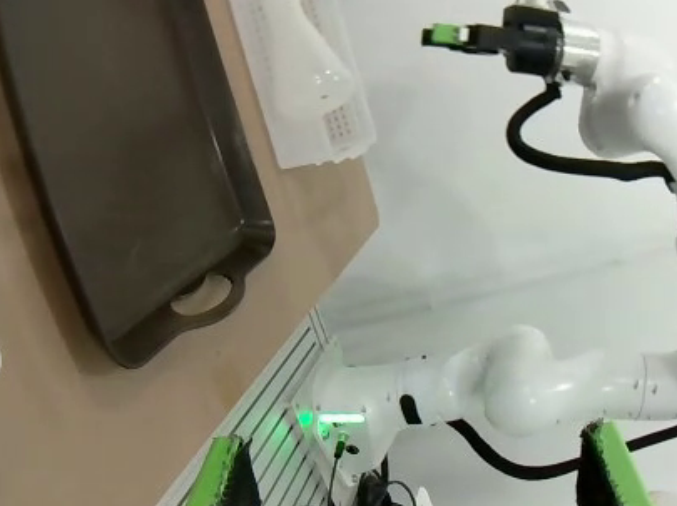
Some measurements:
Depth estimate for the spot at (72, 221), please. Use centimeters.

Roughly 40.0 cm.

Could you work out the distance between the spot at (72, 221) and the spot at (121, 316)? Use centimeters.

approx 7.9 cm

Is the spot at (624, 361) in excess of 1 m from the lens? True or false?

False.

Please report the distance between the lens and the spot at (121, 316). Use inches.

That's 16.9 in.

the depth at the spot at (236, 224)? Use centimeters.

Approximately 61.2 cm.

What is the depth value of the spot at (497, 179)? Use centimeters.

I'd estimate 172.6 cm.

